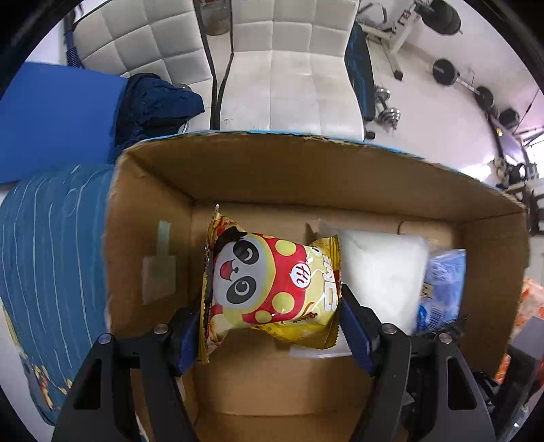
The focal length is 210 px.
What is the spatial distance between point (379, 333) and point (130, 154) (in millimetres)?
128

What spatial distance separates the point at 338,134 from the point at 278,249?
0.50 m

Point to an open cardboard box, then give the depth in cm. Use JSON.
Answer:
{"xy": [306, 176], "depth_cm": 10.6}

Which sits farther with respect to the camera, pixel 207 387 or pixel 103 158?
pixel 103 158

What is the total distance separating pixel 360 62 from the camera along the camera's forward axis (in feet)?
2.44

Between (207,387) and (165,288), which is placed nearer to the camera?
(165,288)

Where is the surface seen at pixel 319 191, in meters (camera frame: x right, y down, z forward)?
(0.029, -0.025, 0.128)

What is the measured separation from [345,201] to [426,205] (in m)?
0.07

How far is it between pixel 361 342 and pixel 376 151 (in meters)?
0.08

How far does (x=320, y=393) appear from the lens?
159 millimetres

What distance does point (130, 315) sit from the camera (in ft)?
0.27

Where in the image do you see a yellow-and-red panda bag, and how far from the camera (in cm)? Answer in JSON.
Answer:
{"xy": [272, 289], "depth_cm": 8.3}

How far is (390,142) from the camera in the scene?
0.89 m

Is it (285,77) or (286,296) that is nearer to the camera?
(286,296)

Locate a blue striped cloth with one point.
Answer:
(50,254)

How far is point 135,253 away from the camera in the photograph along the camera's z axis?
8.9 centimetres

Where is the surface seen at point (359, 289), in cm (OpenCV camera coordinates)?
(5.7, 3.8, 12.6)

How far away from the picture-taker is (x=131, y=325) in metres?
0.08

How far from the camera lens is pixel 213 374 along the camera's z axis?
15.5 centimetres

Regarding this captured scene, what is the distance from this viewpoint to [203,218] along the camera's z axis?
0.16 metres
